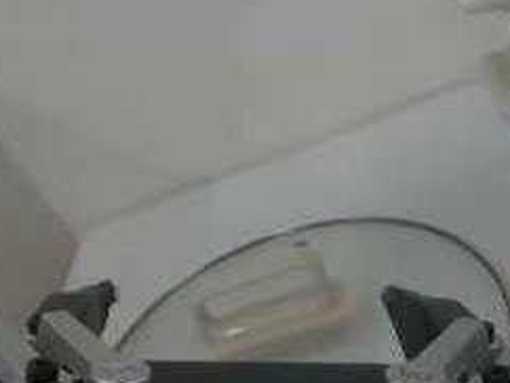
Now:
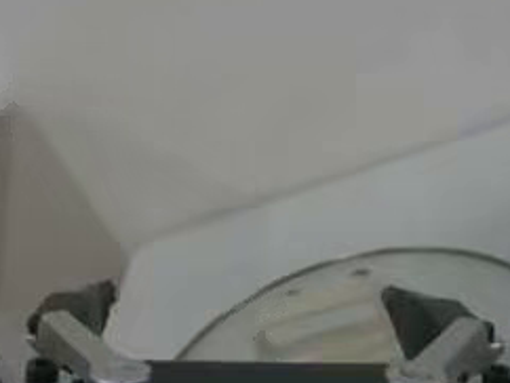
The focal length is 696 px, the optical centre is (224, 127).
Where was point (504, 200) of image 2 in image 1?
[436, 171]
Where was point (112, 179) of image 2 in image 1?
[59, 166]
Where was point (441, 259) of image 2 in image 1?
[376, 229]
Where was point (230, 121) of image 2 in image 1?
[174, 103]
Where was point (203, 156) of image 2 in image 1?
[148, 140]
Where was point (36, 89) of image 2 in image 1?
out of view
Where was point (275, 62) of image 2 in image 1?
[215, 44]
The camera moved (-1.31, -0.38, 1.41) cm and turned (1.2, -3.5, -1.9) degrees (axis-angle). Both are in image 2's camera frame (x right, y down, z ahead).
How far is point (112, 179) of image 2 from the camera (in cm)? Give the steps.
Match in image 1: (59, 166)
Lens distortion: small
With the camera's turn undone = (59, 166) rotated by (-1.2, 3.5, 1.9) degrees = (102, 175)
Parallax in x = 102 - 112 = -10 px
Pixels from centre = 102 - 224 = -122 px
Depth = (focal length · move right - pixels from centre · move ahead) / parallax = (696 · (-1.31) - (-122) · 1.41) / (-10) = (-911.76 - (-172.02)) / (-10) = -739.74 / (-10) = 74.0 cm
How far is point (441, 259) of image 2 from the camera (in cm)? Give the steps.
Match in image 1: (376, 229)
Lens distortion: small
With the camera's turn undone = (376, 229) rotated by (-1.2, 3.5, 1.9) degrees = (418, 251)
Parallax in x = 418 - 441 = -23 px
Pixels from centre = 418 - 224 = 194 px
Depth = (focal length · move right - pixels from centre · move ahead) / parallax = (696 · (-1.31) - 194 · 1.41) / (-23) = (-911.76 - 273.54) / (-23) = -1185.3 / (-23) = 51.5 cm
